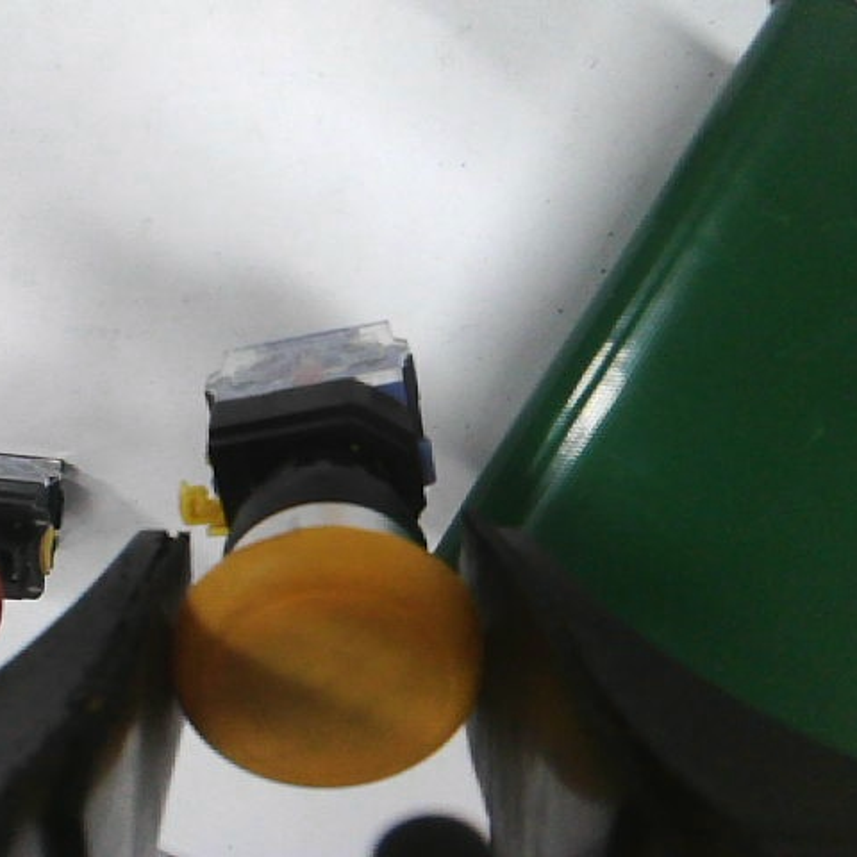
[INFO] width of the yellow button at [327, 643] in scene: 3.7 cm
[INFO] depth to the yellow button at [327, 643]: 10.2 cm
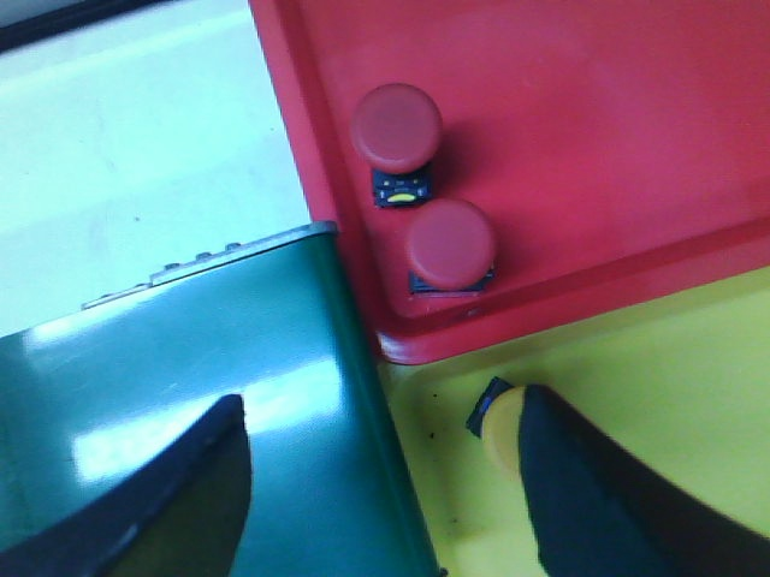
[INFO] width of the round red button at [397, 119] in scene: 3.7 cm
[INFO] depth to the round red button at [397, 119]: 24.4 cm
